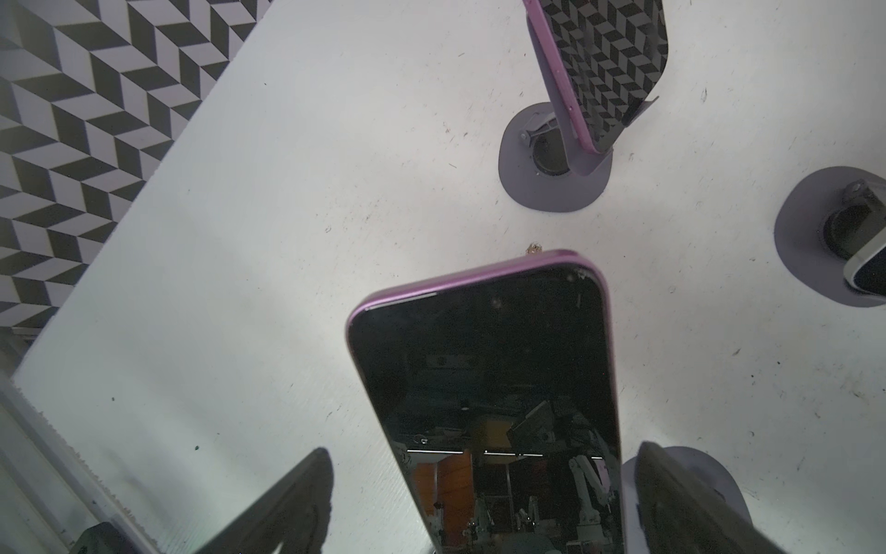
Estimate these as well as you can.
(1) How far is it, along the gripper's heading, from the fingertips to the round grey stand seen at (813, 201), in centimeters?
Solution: approx. 15.0 centimeters
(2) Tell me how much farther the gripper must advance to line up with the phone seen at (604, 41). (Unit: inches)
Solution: approx. 5.0 inches
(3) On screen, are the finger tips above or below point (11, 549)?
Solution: above
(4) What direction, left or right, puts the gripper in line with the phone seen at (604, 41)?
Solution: right
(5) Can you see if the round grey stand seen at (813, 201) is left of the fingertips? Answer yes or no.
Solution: no
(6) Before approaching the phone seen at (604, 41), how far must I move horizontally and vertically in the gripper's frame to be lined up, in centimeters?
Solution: right: 6.8 centimeters, up: 12.2 centimeters
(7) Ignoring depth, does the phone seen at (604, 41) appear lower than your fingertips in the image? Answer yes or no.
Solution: no
